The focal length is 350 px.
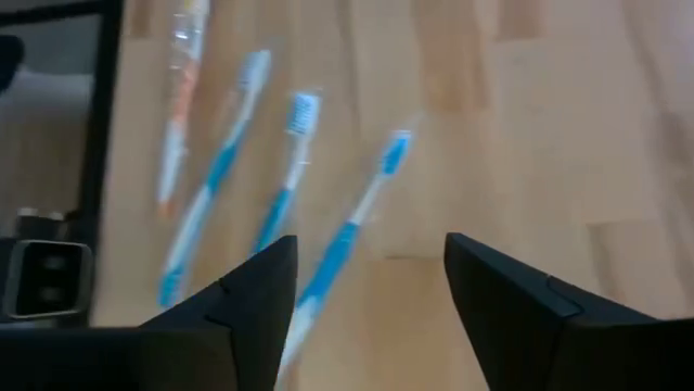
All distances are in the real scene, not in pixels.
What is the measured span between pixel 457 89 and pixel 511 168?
0.204 feet

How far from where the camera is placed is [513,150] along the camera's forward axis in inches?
8.59

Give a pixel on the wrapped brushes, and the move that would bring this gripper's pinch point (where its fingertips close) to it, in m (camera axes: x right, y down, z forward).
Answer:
(281, 196), offset (-0.052, -0.016, 0.119)

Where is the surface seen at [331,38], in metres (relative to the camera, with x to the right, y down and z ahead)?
(-0.010, -0.109, 0.251)

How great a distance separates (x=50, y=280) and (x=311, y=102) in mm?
191

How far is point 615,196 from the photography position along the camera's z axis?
20.5 centimetres

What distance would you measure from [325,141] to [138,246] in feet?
0.469

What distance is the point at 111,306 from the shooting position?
0.741 ft

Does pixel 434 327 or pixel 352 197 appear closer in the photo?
pixel 434 327

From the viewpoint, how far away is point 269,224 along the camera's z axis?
22.5 cm

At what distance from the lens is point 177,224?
232 mm

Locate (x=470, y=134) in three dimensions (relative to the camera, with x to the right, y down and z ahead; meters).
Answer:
(0.079, -0.037, 0.223)

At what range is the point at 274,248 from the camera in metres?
0.094

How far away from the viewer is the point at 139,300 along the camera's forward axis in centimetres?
22.4

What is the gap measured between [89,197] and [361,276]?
7.82 inches

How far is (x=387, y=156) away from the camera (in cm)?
22.5

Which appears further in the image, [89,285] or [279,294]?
[89,285]

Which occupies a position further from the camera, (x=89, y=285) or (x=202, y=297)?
(x=89, y=285)
